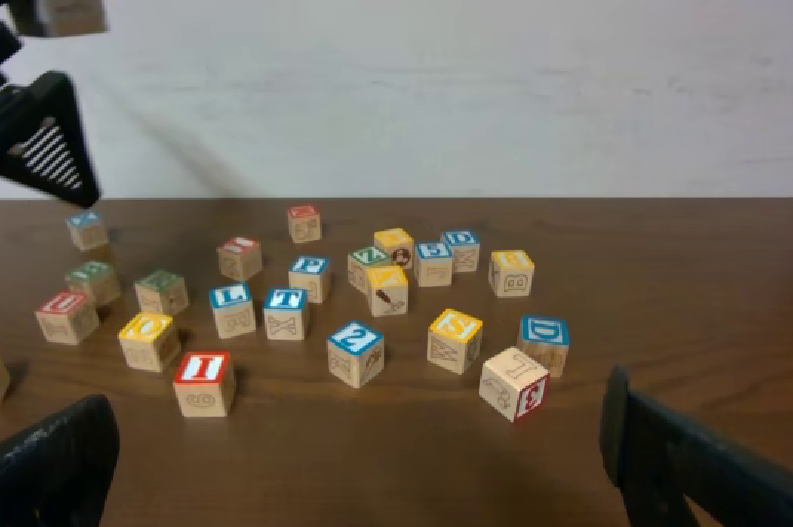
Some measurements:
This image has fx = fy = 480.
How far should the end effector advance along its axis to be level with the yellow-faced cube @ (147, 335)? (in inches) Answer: Roughly 8.6 in ahead of the tips.
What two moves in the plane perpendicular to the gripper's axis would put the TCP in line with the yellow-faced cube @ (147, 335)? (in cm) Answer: Go 15.0 cm left and 11.8 cm down.
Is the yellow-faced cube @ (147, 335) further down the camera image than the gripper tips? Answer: No.
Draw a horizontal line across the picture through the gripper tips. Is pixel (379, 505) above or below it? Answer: In the picture, pixel (379, 505) is below the gripper tips.
